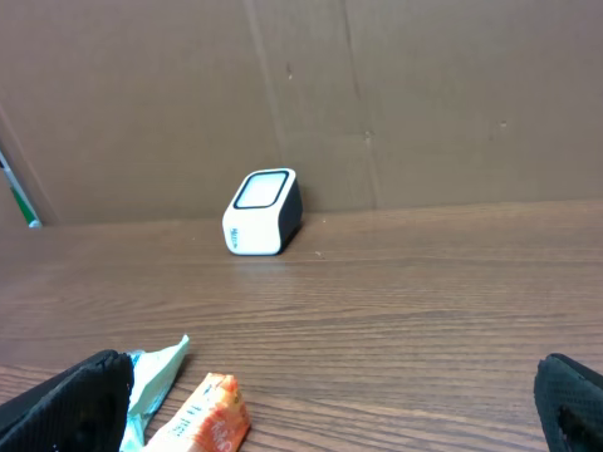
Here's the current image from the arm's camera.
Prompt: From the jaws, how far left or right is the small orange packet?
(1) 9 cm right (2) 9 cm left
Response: 2

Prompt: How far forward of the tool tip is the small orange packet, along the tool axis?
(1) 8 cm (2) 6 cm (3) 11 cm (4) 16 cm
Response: 3

